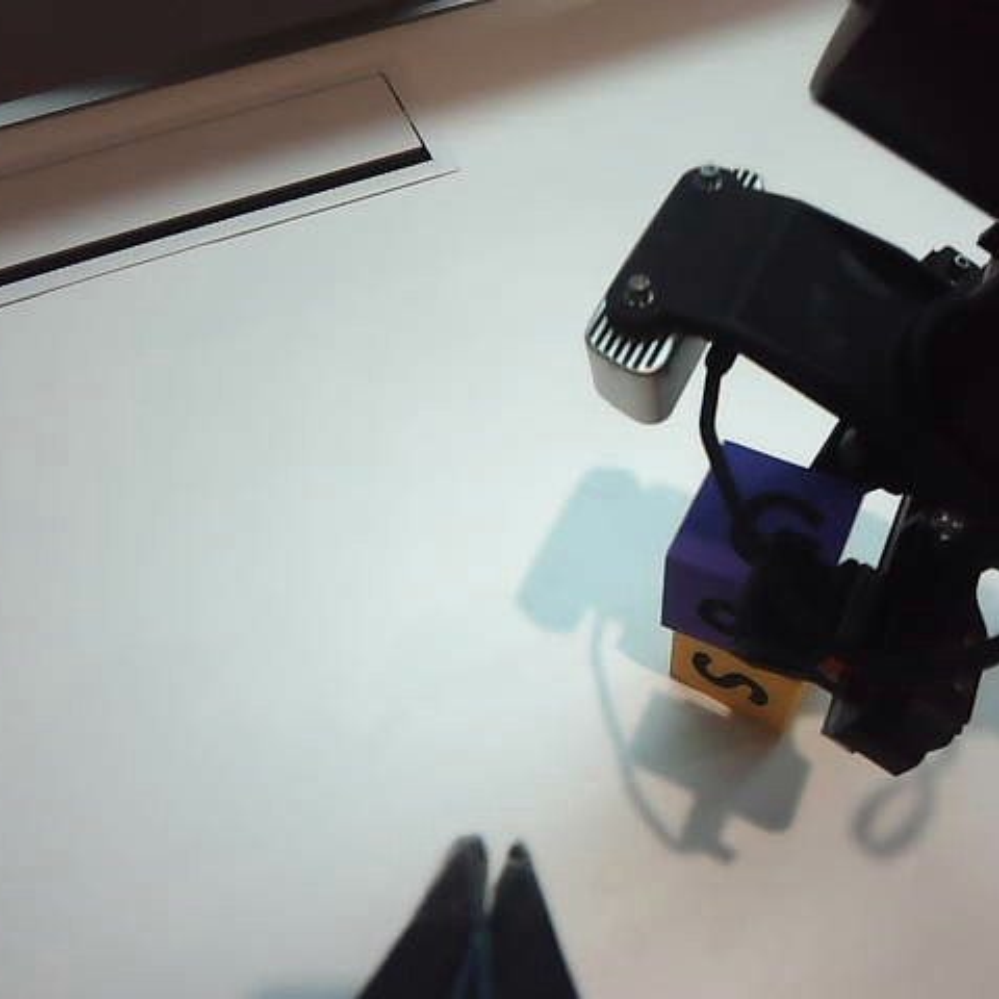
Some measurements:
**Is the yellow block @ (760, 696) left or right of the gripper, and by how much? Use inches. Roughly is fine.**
3 in right

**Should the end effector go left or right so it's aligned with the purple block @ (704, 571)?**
right

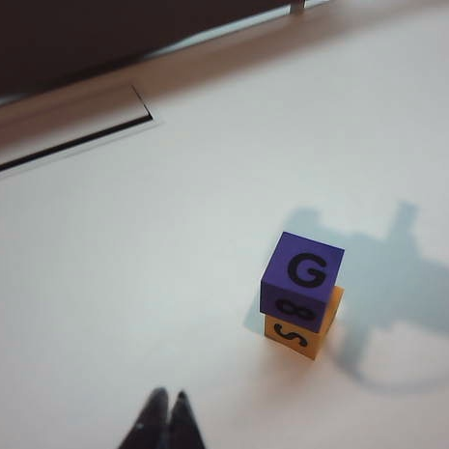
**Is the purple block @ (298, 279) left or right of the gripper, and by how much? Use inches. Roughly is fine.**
3 in right

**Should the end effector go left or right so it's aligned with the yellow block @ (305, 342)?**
right

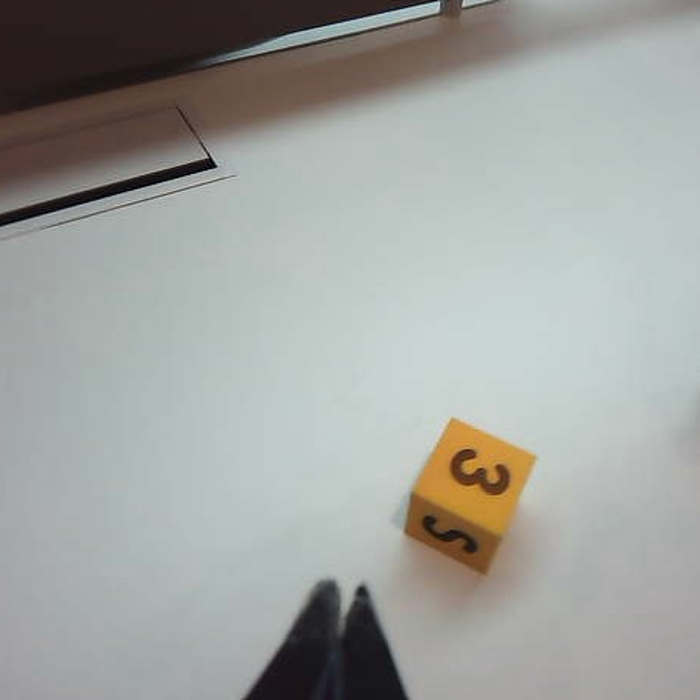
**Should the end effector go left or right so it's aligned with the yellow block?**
right

